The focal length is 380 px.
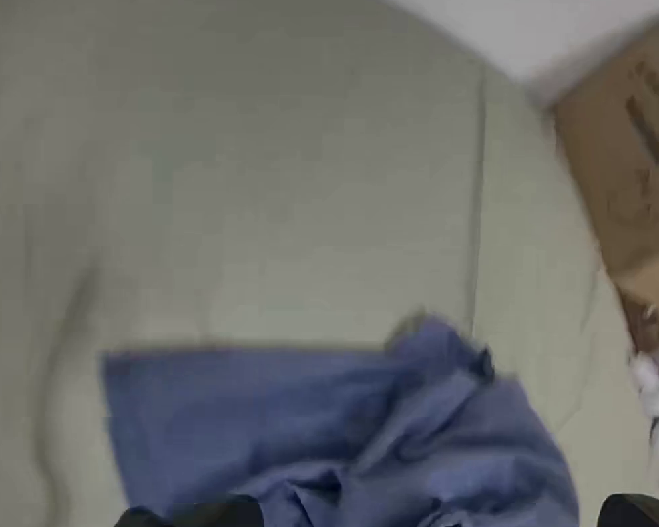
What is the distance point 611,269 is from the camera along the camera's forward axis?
0.630 m

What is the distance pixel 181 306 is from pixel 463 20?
90.9 cm

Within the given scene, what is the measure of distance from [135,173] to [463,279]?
0.354 meters

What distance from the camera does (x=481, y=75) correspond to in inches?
30.07

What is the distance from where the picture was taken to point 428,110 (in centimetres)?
56.2

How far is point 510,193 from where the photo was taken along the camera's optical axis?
0.560 metres

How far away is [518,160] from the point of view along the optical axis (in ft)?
2.084

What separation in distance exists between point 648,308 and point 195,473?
0.958m

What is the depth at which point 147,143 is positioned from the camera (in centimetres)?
33.1

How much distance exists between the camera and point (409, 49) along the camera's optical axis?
0.649m

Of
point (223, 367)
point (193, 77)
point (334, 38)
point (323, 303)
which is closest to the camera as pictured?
point (223, 367)

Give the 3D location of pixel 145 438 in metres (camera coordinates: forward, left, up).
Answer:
(0.223, 0.130, -0.107)

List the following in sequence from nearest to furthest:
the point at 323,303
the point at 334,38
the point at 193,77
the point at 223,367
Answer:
the point at 223,367 → the point at 323,303 → the point at 193,77 → the point at 334,38

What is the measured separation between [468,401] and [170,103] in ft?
1.356

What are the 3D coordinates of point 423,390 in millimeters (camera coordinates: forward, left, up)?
(295, -76, -105)

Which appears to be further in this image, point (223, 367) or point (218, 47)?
point (218, 47)

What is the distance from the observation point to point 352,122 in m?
0.460

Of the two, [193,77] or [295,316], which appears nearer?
[295,316]

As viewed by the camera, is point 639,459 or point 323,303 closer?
point 323,303

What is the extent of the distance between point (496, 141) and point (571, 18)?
50.0 centimetres

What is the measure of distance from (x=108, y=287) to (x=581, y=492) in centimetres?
54.9

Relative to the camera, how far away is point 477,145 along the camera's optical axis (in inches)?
23.02

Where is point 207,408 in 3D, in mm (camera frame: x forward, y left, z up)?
(248, 89, -96)
